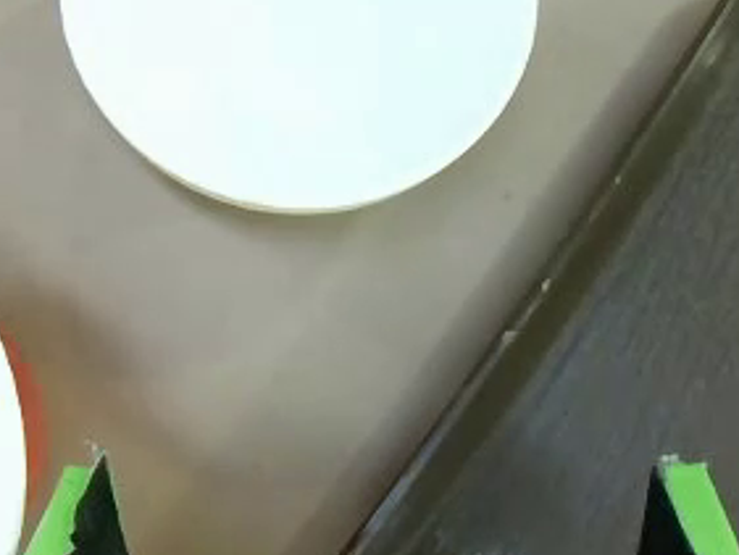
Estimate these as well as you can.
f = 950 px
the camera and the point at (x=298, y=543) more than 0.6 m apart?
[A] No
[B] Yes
[A] No
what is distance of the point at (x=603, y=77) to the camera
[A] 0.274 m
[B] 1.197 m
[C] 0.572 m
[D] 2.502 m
[A] 0.274 m
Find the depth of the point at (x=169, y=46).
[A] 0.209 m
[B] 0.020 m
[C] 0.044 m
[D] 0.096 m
[A] 0.209 m
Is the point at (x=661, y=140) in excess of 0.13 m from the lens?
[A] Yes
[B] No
[A] Yes
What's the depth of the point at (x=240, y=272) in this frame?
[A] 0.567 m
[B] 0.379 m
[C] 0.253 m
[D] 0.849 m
[C] 0.253 m
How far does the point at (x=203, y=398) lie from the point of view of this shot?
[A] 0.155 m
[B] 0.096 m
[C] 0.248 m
[C] 0.248 m
